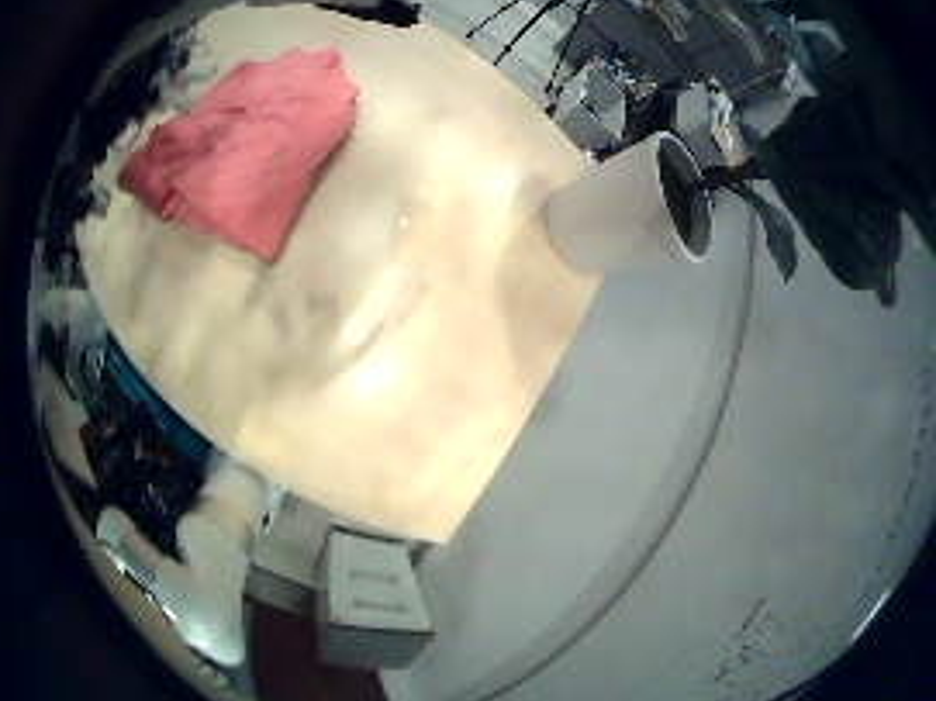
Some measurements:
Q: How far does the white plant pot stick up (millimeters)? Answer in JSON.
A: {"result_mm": 211}
